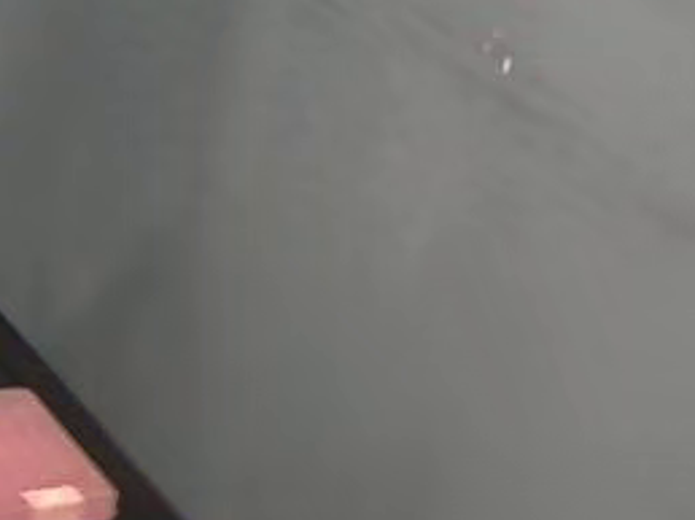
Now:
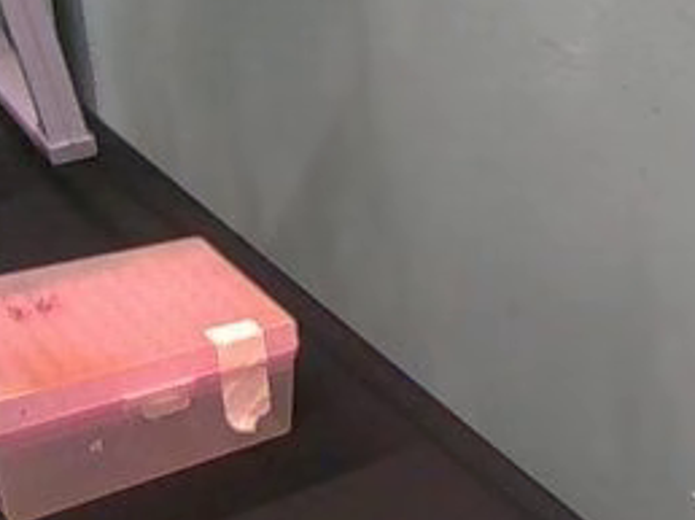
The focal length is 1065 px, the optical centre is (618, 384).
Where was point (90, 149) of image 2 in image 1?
out of view
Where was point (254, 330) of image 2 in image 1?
[74, 496]
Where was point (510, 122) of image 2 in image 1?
[334, 287]
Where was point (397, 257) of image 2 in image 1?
[190, 388]
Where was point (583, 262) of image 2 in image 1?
[381, 431]
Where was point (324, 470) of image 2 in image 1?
out of view
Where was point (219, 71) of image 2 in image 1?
[37, 166]
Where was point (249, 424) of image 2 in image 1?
out of view
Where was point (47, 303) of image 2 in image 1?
out of view
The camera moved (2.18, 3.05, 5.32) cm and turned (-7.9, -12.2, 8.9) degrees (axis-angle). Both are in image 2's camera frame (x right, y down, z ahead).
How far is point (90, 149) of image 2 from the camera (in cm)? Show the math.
Same point in image 1: out of view, so can't triangulate
Depth by eye ≈ 60.8 cm
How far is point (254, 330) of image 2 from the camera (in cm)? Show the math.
Same point in image 1: (74, 496)
Lens distortion: small
With the camera's turn undone = (74, 496) rotated by (7.9, 12.2, -8.9) degrees = (349, 405)
Parallax in x = 349 − 254 = 95 px
Pixels from centre = 349 − 618 = -269 px
Depth = (focal length × move right − pixels from centre × move ahead) / parallax = (1065 × 2.18 − (-269) × 5.32) / 95 = (2321.7 − (-1431.08)) / 95 = 3752.78 / 95 = 39.5 cm
